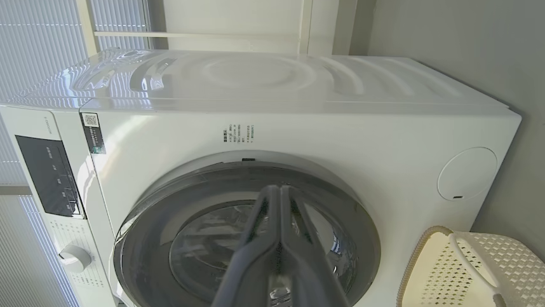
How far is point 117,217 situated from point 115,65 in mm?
293

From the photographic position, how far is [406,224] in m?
0.556

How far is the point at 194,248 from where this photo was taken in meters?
0.556

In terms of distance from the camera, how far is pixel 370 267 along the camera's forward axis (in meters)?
0.546

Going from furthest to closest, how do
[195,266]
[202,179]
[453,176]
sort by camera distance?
[195,266] > [453,176] > [202,179]

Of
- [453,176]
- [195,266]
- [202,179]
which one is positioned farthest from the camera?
[195,266]

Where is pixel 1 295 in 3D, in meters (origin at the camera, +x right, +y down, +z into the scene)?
(-1.440, 0.755, 1.608)

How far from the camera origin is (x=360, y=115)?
441mm

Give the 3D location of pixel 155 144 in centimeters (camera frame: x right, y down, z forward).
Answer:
(-16.9, -1.3, 44.7)

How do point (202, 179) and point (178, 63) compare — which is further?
point (178, 63)

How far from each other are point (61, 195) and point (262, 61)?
0.439m

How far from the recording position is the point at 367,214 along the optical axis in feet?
1.580

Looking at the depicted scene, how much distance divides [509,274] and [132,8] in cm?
115.5

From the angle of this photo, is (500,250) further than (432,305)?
No

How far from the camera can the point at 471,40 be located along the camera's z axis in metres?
0.594

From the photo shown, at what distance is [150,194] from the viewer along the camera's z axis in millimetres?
455

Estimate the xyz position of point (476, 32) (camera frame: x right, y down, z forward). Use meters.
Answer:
(0.389, -0.231, 0.583)

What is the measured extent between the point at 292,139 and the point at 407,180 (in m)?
0.206

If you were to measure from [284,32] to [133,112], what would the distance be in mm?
764

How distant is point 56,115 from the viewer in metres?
0.429

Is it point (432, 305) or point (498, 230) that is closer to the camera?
point (498, 230)

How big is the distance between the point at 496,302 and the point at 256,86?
0.442 m

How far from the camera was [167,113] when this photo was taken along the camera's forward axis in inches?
16.69
